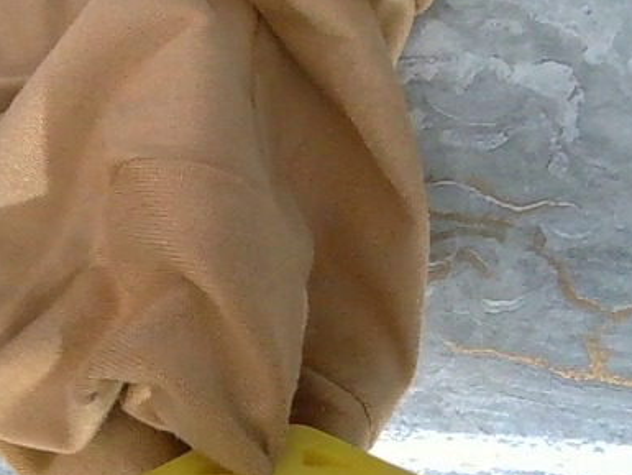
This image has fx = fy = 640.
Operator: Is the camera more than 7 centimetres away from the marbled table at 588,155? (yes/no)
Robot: yes
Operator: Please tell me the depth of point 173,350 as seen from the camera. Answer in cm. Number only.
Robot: 8.2
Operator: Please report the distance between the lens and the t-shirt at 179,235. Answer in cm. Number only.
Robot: 8.7
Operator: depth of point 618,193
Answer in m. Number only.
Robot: 0.135
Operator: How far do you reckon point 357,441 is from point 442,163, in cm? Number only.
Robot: 6.5
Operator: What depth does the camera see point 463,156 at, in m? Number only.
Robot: 0.142
